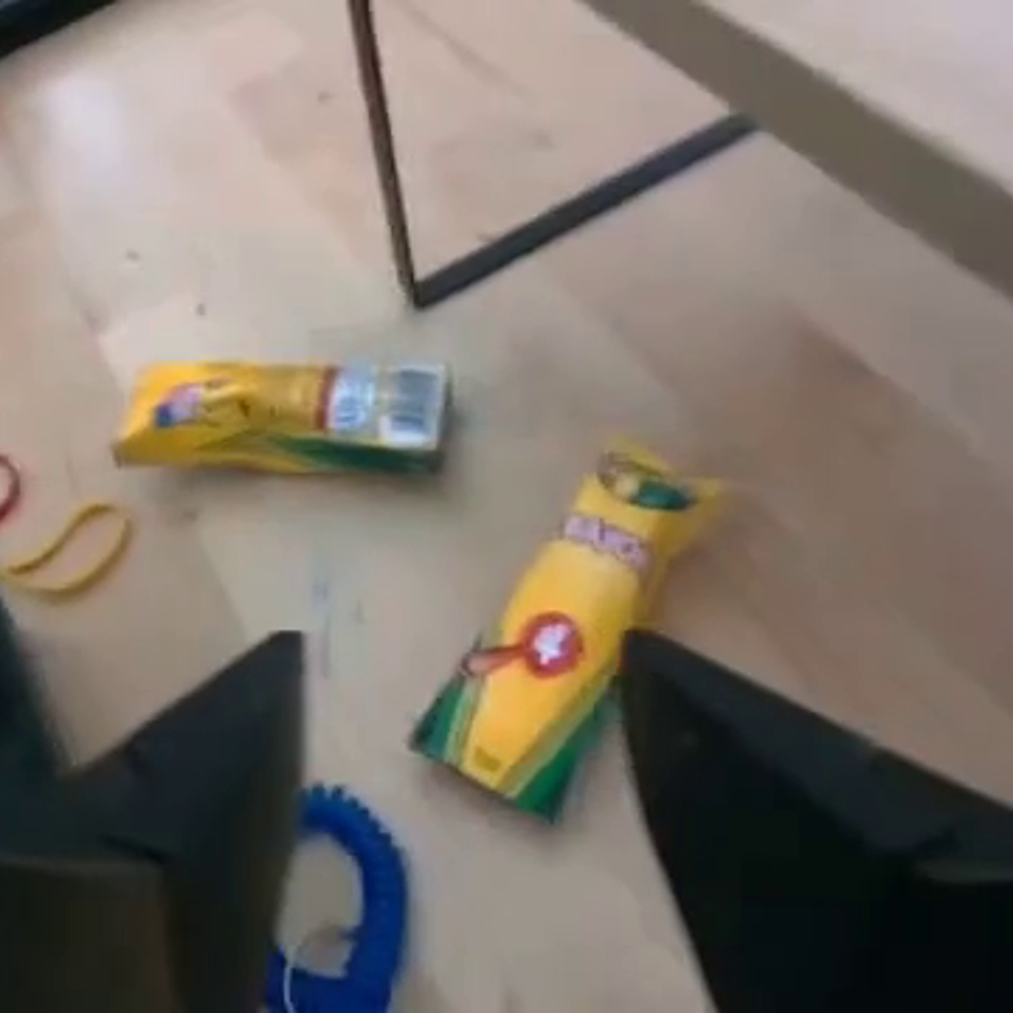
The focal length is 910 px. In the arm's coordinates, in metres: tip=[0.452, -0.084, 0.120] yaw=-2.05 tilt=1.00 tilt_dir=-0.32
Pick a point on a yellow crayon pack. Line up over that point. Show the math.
Yellow crayon pack: pixel (510, 727)
Going straight down, the gripper lands at: (541, 890)
Gap right in the picture ≈ -0.002 m
Gap up in the picture ≈ 0.029 m
Picture right, in the arm's axes = (cos(yaw), sin(yaw)) = (cos(-2.05), sin(-2.05)) = (-0.461, -0.887)
Picture up, in the arm's axes = (-sin(yaw), cos(yaw)) = (0.887, -0.461)
Move = gap right * picture right + gap up * picture up = -0.002 * (-0.461, -0.887) + 0.029 * (0.887, -0.461) = (0.027, -0.012) m
Target = tip + move = (0.452, -0.084) + (0.027, -0.012) = (0.479, -0.096) m
Distance to move = sqrt(0.027^2 + (-0.012)^2) = 0.030 m
Already lined up (within 0.02 m)? 0.030 >= 0.02, so no
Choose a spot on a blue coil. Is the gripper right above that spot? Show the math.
Blue coil: pixel (347, 828)
Going straight down, the gripper lands at: (541, 890)
Gap right in the picture ≈ -0.042 m
Gap up in the picture ≈ 0.014 m
Picture right, in the arm's axes = (cos(yaw), sin(yaw)) = (cos(-2.05), sin(-2.05)) = (-0.461, -0.887)
Picture up, in the arm's axes = (-sin(yaw), cos(yaw)) = (0.887, -0.461)
Move = gap right * picture right + gap up * picture up = -0.042 * (-0.461, -0.887) + 0.014 * (0.887, -0.461) = (0.032, 0.031) m
Target = tip + move = (0.452, -0.084) + (0.032, 0.031) = (0.484, -0.053) m
Distance to move = sqrt(0.032^2 + 0.031^2) = 0.045 m
Lined up (within 0.02 m)? 0.045 >= 0.02, so no
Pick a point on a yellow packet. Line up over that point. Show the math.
Yellow packet: pixel (302, 420)
Going straight down, the gripper lands at: (541, 890)
Gap right in the picture ≈ -0.052 m
Gap up in the picture ≈ 0.120 m
Picture right, in the arm's axes = (cos(yaw), sin(yaw)) = (cos(-2.05), sin(-2.05)) = (-0.461, -0.887)
Picture up, in the arm's axes = (-sin(yaw), cos(yaw)) = (0.887, -0.461)
Move = gap right * picture right + gap up * picture up = -0.052 * (-0.461, -0.887) + 0.120 * (0.887, -0.461) = (0.130, -0.009) m
Target = tip + move = (0.452, -0.084) + (0.130, -0.009) = (0.582, -0.093) m
Distance to move = sqrt(0.130^2 + (-0.009)^2) = 0.130 m
Already lined up (within 0.02 m)? 0.130 >= 0.02, so no
